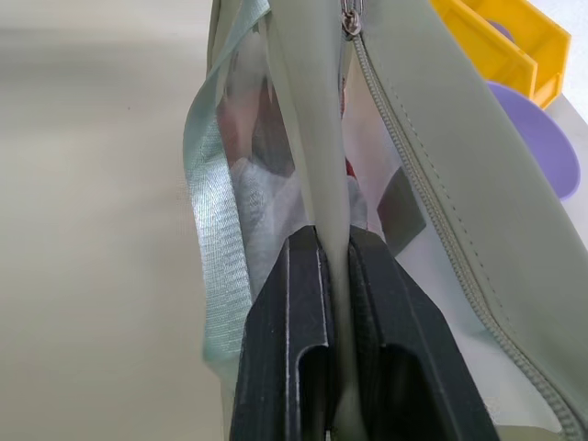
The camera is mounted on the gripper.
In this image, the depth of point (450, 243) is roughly 8.9 cm.
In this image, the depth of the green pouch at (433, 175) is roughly 9.6 cm.
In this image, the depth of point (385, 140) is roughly 11.2 cm.
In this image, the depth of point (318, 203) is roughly 8.3 cm.
